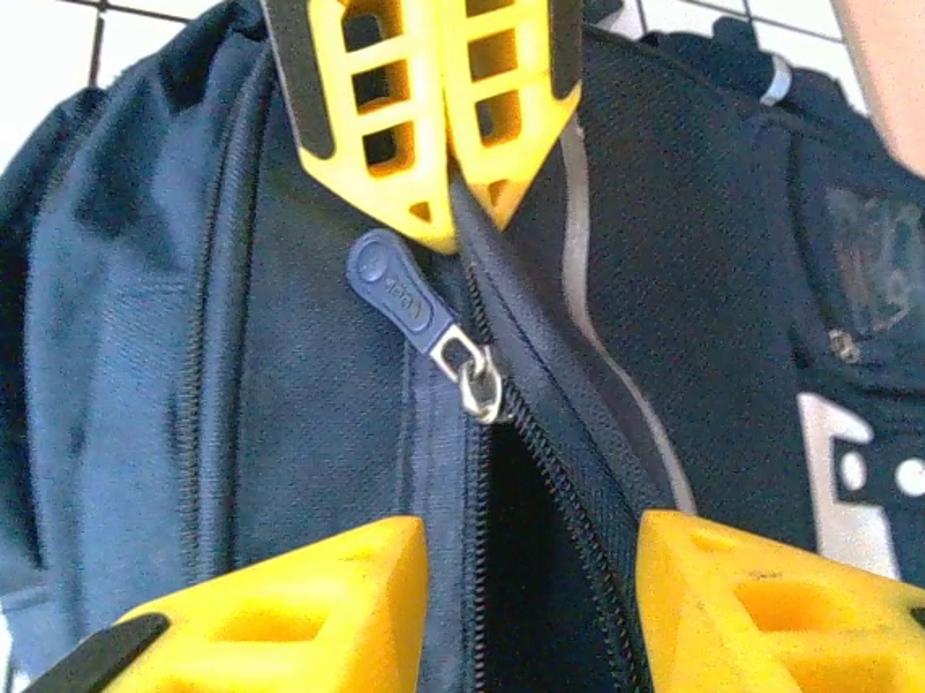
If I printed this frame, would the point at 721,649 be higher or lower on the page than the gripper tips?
lower
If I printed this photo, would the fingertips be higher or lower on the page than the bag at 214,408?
lower
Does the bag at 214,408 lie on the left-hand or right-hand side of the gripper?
left
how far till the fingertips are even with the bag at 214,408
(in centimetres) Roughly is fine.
3 cm
